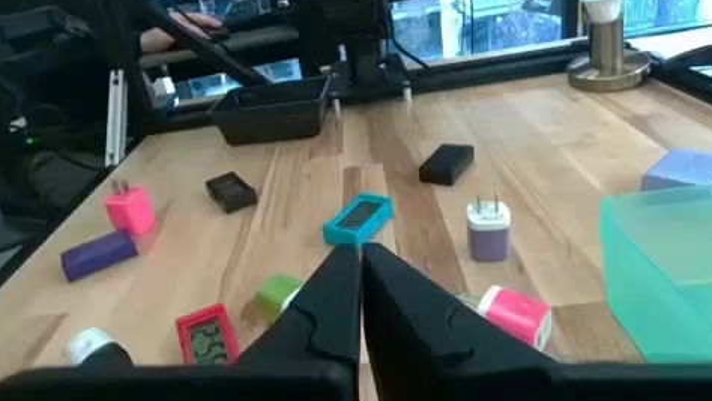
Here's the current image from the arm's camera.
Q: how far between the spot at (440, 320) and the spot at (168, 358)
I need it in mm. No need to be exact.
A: The Euclidean distance from the spot at (440, 320) to the spot at (168, 358) measures 304 mm.
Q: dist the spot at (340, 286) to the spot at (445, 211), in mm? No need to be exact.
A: The straight-line distance between the spot at (340, 286) and the spot at (445, 211) is 367 mm.
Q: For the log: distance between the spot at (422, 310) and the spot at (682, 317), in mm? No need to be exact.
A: The segment joining the spot at (422, 310) and the spot at (682, 317) has a length of 217 mm.
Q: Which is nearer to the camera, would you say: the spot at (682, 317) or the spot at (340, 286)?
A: Between the spot at (682, 317) and the spot at (340, 286), the lens is nearest to the spot at (340, 286).
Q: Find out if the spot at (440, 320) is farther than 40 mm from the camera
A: Yes.
